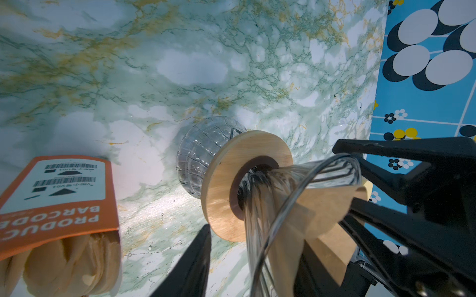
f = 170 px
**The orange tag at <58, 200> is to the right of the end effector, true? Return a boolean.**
false

